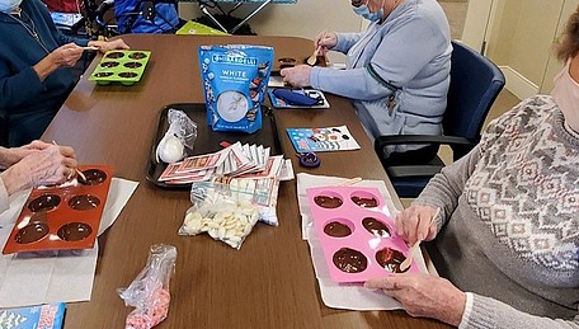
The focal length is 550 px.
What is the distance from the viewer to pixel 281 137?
5.08 ft

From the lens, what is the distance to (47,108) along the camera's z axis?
2.06 meters

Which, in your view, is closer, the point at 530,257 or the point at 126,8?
the point at 530,257

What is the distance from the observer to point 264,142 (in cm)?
150

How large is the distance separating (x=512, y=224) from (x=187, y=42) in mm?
1610

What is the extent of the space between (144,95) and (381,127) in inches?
33.1

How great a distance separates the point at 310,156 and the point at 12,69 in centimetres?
121

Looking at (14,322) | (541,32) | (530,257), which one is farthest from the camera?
(541,32)

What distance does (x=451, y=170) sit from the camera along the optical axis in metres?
1.44

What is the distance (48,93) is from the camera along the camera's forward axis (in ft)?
6.74

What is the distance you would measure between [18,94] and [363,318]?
1490 millimetres

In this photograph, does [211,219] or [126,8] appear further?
[126,8]

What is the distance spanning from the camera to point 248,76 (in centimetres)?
143

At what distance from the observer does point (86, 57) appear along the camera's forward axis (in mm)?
2534

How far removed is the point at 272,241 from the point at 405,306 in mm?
284

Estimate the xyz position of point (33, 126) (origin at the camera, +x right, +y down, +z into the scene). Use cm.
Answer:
(-98, -14, 202)

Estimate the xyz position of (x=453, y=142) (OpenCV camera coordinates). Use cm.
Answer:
(52, -7, 184)

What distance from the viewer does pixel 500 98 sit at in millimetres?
4199

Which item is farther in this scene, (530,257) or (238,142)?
(238,142)

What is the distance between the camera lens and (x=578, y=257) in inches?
43.2

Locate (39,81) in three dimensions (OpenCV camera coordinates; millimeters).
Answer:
(-902, -297, 1893)

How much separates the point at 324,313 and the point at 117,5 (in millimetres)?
2581

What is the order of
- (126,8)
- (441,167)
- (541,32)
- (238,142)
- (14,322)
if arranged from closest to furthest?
(14,322)
(238,142)
(441,167)
(126,8)
(541,32)
